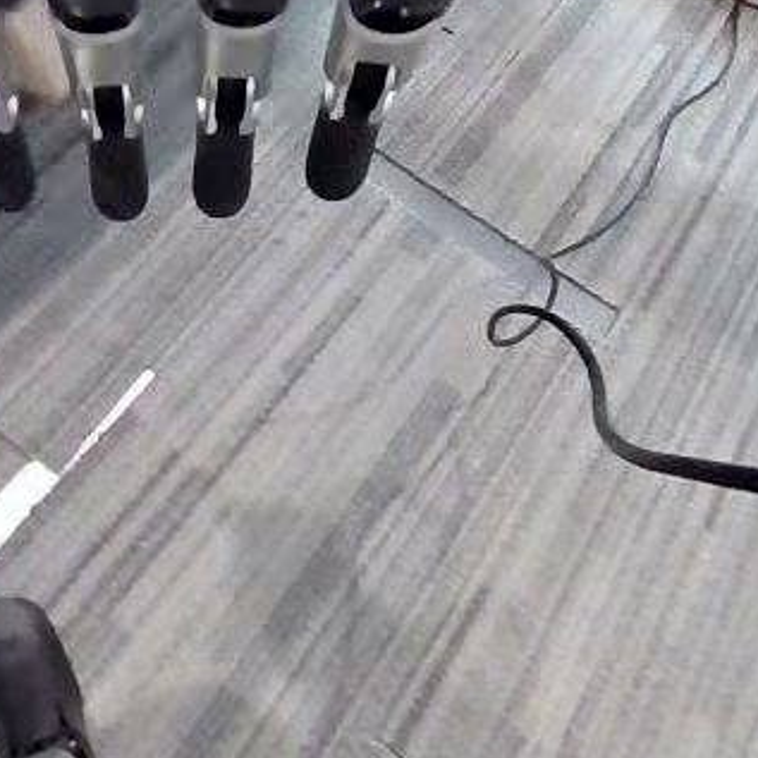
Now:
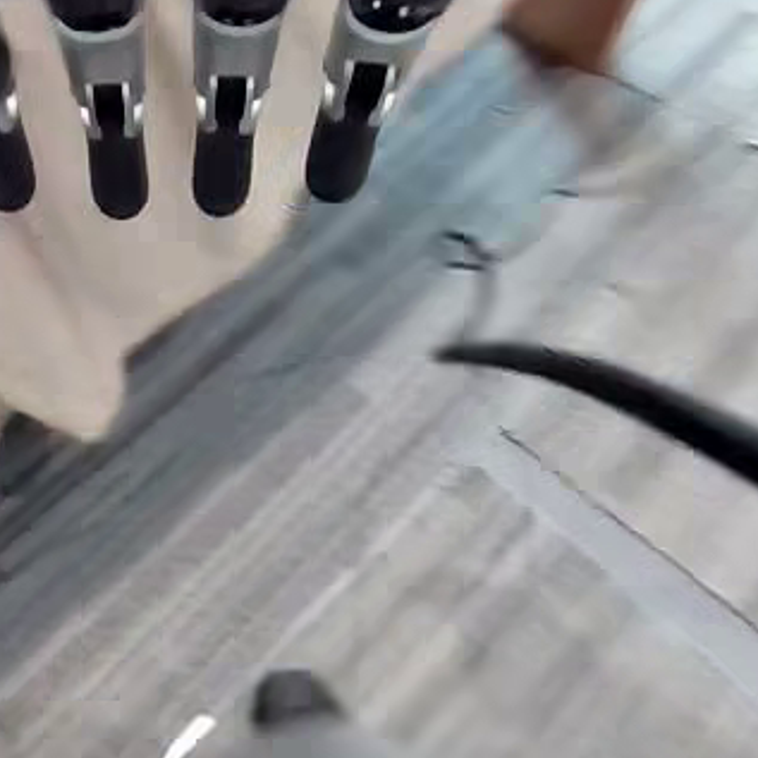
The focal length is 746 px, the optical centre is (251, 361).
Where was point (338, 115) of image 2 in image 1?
on the gripper
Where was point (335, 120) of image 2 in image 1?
on the gripper
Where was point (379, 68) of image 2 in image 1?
on the gripper
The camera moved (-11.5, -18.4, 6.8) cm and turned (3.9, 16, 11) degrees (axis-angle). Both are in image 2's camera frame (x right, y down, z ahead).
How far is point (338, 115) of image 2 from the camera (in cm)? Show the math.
Match in image 1: it moves with the camera, so can't triangulate
Depth by eye ≈ 17.9 cm
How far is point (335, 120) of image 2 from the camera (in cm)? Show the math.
Match in image 1: it moves with the camera, so can't triangulate
Depth by eye ≈ 18.1 cm
